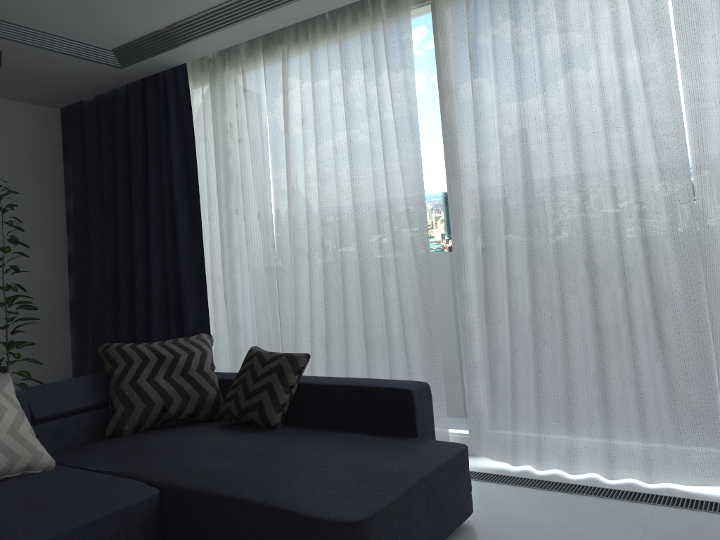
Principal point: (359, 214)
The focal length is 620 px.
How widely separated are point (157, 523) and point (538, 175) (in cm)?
220

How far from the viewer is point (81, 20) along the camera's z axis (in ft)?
11.6

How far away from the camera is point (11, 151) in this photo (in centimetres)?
486

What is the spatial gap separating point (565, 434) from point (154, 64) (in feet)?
11.4

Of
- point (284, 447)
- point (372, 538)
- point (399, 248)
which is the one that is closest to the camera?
point (372, 538)

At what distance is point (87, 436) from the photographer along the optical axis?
2.96 m

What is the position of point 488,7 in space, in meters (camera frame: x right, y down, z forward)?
(0.66, -1.06, 3.19)

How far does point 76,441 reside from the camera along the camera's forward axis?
9.56ft

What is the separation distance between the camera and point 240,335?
13.7ft

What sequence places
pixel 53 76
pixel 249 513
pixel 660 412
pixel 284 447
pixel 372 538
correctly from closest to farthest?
pixel 372 538 < pixel 249 513 < pixel 284 447 < pixel 660 412 < pixel 53 76

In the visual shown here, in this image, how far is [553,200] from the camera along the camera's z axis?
9.69 ft

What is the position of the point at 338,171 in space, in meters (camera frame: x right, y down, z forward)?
(-0.13, -0.26, 3.72)

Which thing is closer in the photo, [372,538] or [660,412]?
[372,538]

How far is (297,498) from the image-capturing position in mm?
2032

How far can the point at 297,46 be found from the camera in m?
3.97

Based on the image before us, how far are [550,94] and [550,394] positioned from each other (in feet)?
4.71

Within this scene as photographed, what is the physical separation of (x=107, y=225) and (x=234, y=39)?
6.13 ft

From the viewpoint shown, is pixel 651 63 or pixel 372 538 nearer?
pixel 372 538

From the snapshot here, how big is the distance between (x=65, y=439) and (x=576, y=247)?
255cm

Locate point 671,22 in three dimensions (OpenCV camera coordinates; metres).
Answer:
(1.46, -0.90, 2.90)

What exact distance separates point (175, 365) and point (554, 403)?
6.19 feet

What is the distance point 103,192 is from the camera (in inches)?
194

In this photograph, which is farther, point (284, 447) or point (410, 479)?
point (284, 447)
